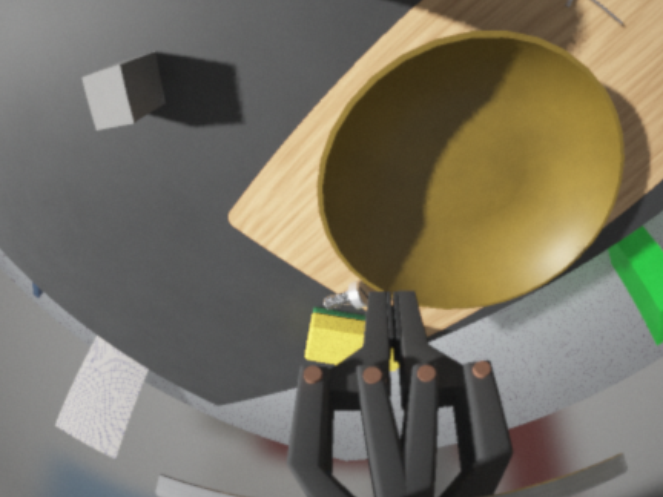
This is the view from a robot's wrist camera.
[request] Is the bolt at [352, 296] set back farther from the camera than the bowl at [470, 169]?
[reply] Yes.
[request] Which is further into the scene, the sponge at [336, 336] or the point at [527, 13]?
[reply] The sponge at [336, 336].
[request] At what distance from the camera does the block at [125, 91] appear?
[reply] 14.1 cm.
[request] Using depth, how far is the sponge at [336, 336] from the point at [540, 252]?
[reply] 18.5 cm.
[request] For this image, is the point at [476, 74] less than 6 cm away from the camera?
[reply] No.
